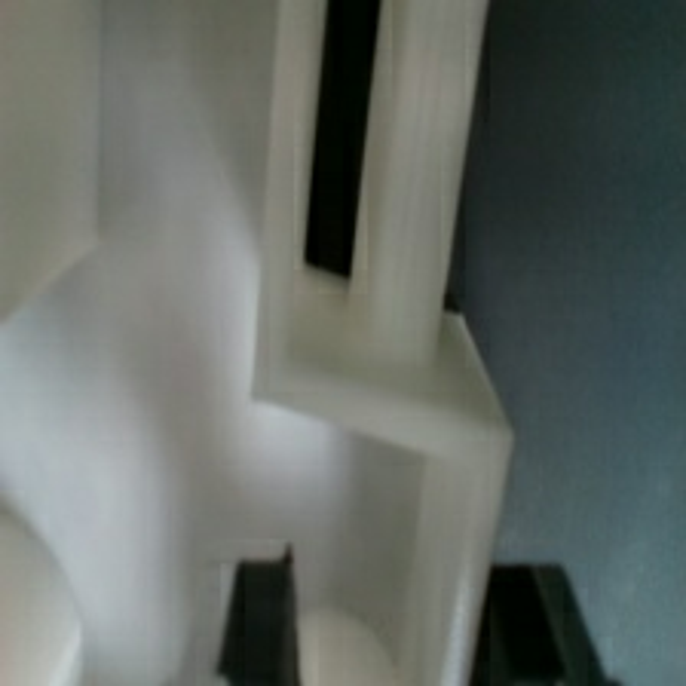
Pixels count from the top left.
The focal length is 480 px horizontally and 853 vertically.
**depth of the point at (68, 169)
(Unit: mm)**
74 mm

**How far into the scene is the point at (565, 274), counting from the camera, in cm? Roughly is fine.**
9 cm

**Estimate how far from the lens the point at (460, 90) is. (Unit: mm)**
68 mm

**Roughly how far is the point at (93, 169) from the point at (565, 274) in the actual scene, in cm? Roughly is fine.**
8 cm

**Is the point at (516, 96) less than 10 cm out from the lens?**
yes

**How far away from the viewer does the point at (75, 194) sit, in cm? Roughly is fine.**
8 cm

